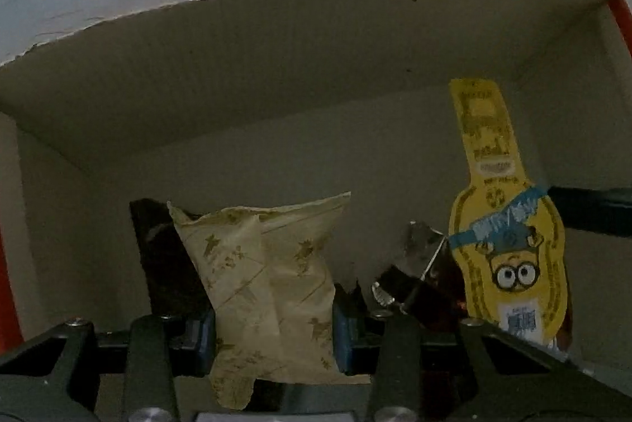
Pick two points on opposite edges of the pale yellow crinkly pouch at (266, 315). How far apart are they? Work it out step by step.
Actual size ≈ 5.5 cm
Endpoints: (259, 208), (271, 380)
Apparent size = √((271 - 259)² + (380 - 208)²) = 172 px
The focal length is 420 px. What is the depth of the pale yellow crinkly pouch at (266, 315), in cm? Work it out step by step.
Distance = focal length · actual size / apparent size = 420 · 5.5 / 172 = 13.4 cm
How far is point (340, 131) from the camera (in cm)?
21.8
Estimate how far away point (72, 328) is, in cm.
8.9
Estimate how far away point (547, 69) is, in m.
0.200
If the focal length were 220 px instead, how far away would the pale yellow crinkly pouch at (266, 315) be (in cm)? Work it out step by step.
Distance = focal length · actual size / apparent size = 220 · 5.5 / 172 = 7.0 cm
